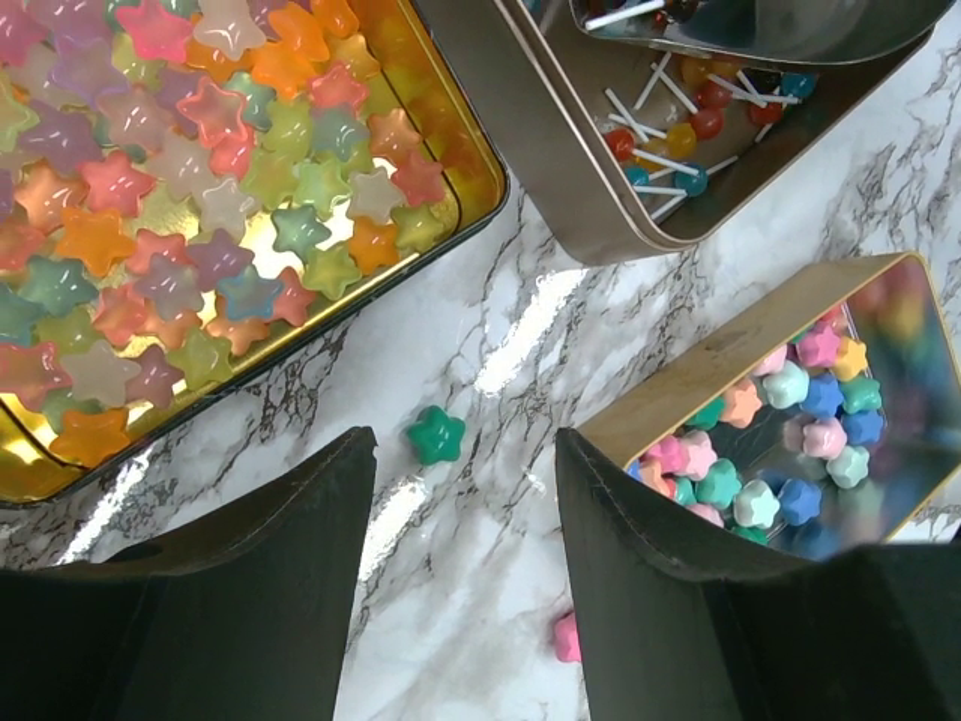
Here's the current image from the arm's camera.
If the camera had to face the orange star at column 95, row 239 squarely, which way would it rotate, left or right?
left
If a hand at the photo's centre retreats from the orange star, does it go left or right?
right
